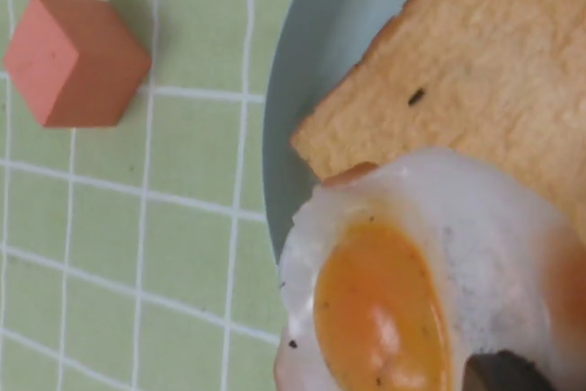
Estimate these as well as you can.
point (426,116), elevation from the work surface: 0.02 metres
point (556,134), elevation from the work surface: 0.02 metres
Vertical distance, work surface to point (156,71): 0.00 metres
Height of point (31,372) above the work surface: 0.00 metres
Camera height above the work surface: 0.21 metres
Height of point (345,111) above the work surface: 0.02 metres
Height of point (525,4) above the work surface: 0.02 metres
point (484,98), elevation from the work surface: 0.02 metres
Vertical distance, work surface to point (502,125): 0.02 metres
